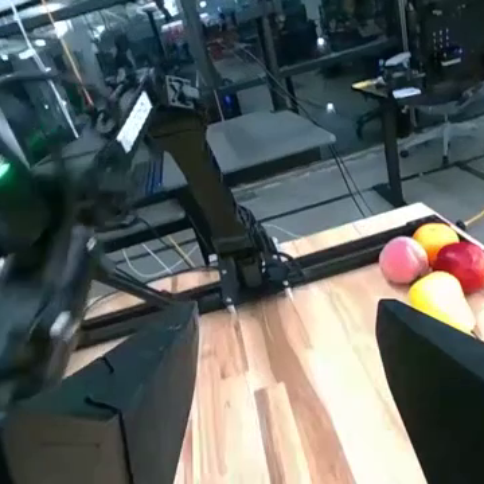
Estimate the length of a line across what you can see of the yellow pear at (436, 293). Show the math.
True size ~ 8.3 cm
Endpoints: (414, 283), (471, 310)
Size in the image = sqrt((471 - 414)**2 + (310 - 283)**2) = 63 px
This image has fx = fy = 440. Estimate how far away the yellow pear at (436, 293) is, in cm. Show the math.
Distance = focal length * true size / size in the image = 440 * 8.3 / 63 = 58.0 cm
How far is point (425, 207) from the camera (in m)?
0.936
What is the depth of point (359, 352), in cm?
62.0
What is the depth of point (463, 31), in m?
2.138
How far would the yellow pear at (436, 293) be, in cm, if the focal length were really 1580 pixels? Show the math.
Distance = focal length * true size / size in the image = 1580 * 8.3 / 63 = 208.2 cm
